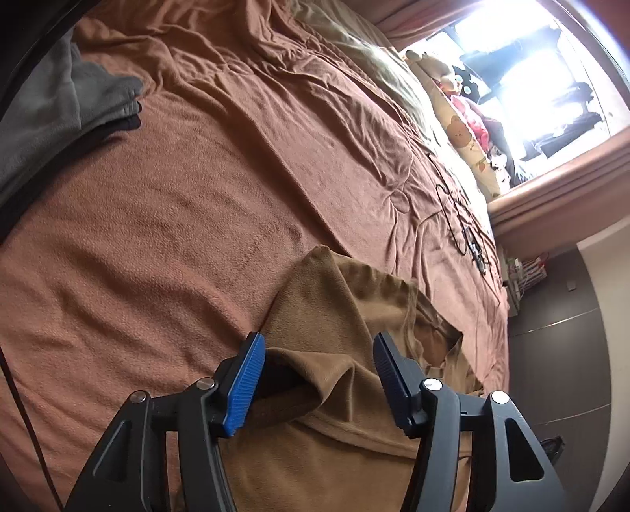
Input: closest to cam between the spot at pixel (375,102) and the spot at pixel (395,461)? Reply in plain English.
Output: The spot at pixel (395,461) sits closer.
Input: Estimate how far from the lens the spot at pixel (407,123) is. I need it in cm. Reply in plain English.
Output: About 62 cm from the camera.
Input: Compared with the spot at pixel (480,190), is the spot at pixel (312,127) closer to the camera?
Output: yes
Input: The spot at pixel (223,134) — depth? I need it in cm. Reply in plain English.
Output: It's 22 cm away.
Input: Depth of the spot at pixel (178,366) from the viewer? I need it in cm. Reply in plain English.
Output: About 14 cm.
